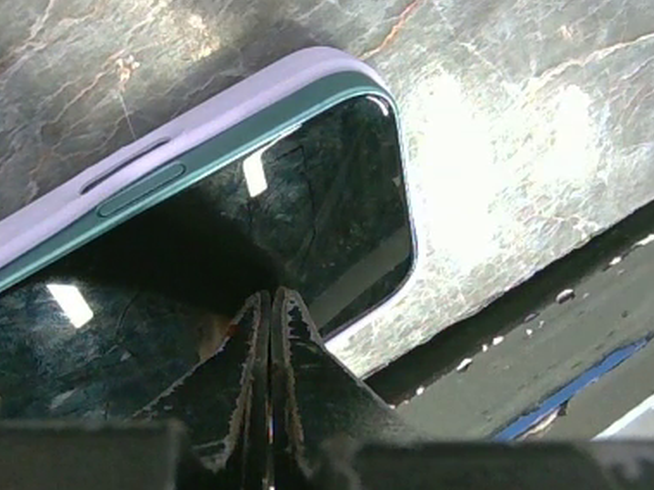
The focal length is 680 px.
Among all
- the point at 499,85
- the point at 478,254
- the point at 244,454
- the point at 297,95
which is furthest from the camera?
the point at 478,254

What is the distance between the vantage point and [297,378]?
3.78 inches

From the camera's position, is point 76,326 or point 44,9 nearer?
point 44,9

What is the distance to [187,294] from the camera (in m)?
0.140

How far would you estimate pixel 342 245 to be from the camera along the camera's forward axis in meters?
0.155

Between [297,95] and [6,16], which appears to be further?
[297,95]

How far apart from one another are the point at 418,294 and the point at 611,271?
9.0cm

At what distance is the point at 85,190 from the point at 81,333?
0.030 metres

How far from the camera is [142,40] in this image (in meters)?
0.118

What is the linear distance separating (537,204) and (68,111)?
14.2 centimetres

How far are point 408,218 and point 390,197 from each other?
0.035 ft

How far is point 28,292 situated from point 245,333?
4.0 centimetres

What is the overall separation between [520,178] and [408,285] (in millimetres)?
44

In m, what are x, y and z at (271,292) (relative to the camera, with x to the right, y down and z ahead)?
(-0.013, 0.011, 0.153)

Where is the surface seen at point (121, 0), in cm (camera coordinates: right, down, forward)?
(-3.5, -4.2, 11.2)

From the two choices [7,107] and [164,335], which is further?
[164,335]

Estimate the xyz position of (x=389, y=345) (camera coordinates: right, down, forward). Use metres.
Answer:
(0.019, 0.031, 0.209)

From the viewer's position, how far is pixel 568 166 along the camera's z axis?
20.5 cm

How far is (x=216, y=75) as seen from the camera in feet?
0.424

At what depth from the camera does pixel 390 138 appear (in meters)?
0.139

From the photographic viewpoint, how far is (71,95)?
4.58 inches

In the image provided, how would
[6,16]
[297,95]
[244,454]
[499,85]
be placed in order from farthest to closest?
[499,85]
[297,95]
[6,16]
[244,454]

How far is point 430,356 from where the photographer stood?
0.227 m
